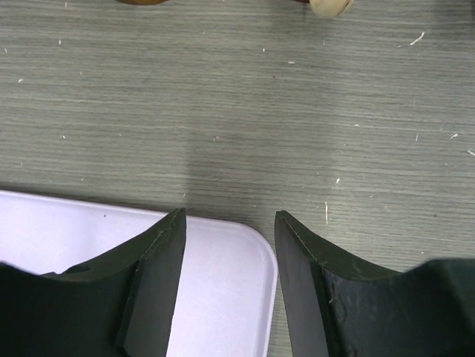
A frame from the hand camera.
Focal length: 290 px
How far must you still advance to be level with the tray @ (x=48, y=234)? Counting only the direction the gripper points, the tray is ahead of the jaw tips by 1.2 inches.
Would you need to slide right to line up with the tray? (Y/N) N
